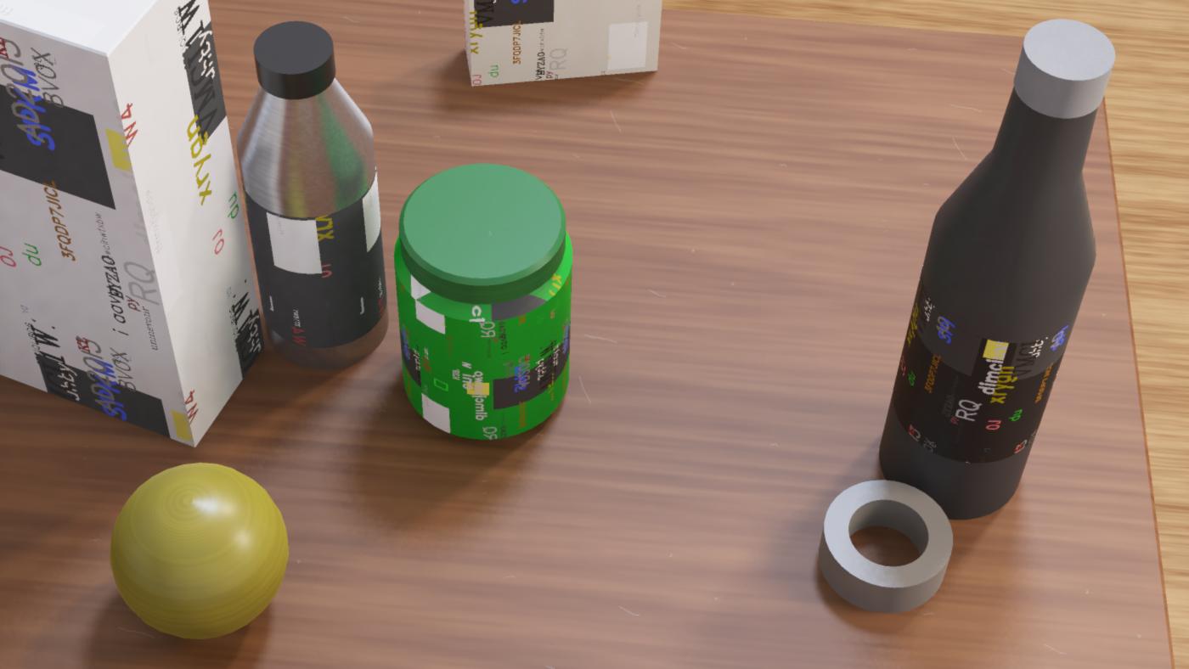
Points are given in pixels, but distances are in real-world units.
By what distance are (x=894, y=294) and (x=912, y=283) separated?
0.036 feet

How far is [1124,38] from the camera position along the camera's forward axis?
2227 millimetres

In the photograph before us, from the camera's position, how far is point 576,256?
876 millimetres

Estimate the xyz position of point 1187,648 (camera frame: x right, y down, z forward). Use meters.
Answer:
(0.529, 0.280, 1.704)

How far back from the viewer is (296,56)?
719 millimetres

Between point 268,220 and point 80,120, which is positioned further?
point 268,220

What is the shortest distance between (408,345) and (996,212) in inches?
9.73

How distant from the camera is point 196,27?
2.243 feet

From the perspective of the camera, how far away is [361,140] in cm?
75.2

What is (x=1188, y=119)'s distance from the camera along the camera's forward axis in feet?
7.03

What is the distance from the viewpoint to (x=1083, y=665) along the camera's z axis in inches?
29.38

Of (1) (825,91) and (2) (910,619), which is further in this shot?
(1) (825,91)

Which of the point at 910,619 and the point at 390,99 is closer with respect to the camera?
the point at 910,619

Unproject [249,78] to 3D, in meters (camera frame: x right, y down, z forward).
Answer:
(-0.171, -0.127, 0.946)

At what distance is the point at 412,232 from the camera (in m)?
0.74

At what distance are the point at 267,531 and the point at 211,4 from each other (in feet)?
1.21

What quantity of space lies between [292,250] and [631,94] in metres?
0.24
